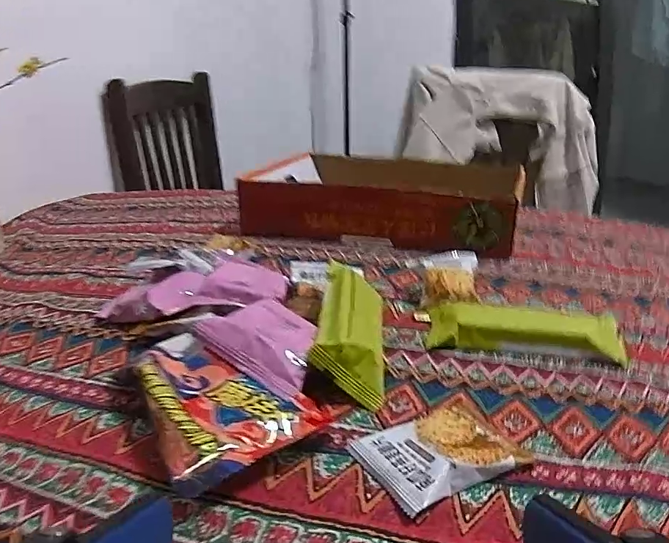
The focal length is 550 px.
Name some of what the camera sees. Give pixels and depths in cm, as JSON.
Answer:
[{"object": "cardboard box", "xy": [377, 215], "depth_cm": 60.1}]

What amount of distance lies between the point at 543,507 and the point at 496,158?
55.08 inches

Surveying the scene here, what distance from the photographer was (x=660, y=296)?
1.585 feet

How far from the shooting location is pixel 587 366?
0.355m

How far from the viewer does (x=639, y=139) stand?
1.922 m

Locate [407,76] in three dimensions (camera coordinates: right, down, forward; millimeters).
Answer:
(265, -746, 1962)

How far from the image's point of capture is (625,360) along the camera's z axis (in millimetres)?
357

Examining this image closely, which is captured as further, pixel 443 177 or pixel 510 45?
pixel 510 45

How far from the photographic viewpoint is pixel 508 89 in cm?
133.2

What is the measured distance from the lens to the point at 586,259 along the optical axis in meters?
0.584

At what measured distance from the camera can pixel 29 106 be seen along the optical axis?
2.815 ft

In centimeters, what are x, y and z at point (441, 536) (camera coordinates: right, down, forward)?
(4.8, 11.6, 21.8)

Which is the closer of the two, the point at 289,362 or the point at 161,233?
the point at 289,362

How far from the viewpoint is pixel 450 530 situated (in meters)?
0.222

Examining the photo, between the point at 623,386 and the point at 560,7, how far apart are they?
2.044 metres

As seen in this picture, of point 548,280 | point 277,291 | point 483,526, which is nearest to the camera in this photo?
point 483,526

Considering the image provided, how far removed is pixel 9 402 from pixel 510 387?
344 mm

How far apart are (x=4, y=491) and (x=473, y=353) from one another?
31.9 cm
